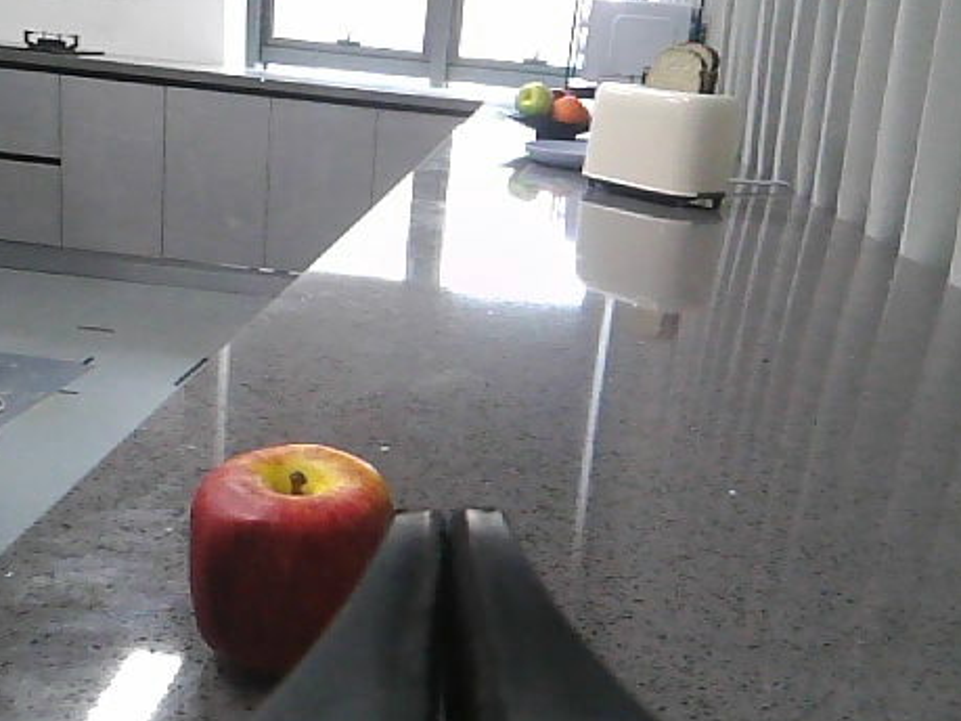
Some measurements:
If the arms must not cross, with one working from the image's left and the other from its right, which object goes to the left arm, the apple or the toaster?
the apple
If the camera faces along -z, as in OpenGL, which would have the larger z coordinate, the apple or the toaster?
the apple
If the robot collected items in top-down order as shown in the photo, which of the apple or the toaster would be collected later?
the apple
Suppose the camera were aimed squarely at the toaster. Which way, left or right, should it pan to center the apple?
left
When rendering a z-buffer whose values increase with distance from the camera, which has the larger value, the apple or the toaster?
the toaster
